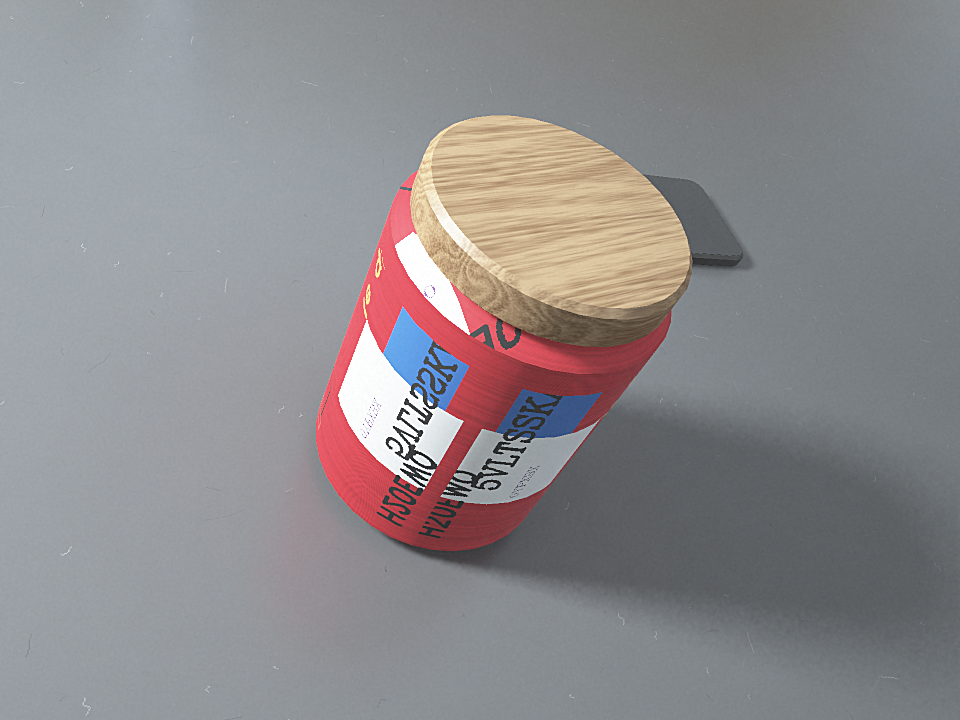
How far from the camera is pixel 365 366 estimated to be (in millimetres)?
252

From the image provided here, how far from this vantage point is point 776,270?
0.500 metres

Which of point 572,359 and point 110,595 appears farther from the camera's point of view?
point 110,595

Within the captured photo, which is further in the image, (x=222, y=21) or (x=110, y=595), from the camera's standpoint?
(x=222, y=21)

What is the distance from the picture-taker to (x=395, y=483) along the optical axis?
0.870ft

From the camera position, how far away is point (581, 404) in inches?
9.18

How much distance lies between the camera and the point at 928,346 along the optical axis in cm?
50.6

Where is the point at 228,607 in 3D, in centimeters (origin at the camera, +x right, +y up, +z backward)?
(-7.8, -7.7, -25.7)

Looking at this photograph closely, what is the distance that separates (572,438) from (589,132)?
325mm

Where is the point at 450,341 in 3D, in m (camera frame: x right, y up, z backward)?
(-0.008, 0.005, -0.219)

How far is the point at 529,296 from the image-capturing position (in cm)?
20.4

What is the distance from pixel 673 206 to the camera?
0.488 m

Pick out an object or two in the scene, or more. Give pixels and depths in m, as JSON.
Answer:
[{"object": "jar", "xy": [495, 328], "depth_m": 0.214}]

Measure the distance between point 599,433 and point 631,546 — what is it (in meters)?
0.054

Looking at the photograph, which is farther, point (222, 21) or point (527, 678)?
point (222, 21)

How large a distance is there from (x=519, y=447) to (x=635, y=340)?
0.047 metres

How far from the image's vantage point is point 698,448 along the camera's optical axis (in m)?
0.377

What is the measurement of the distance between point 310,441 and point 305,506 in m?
0.027
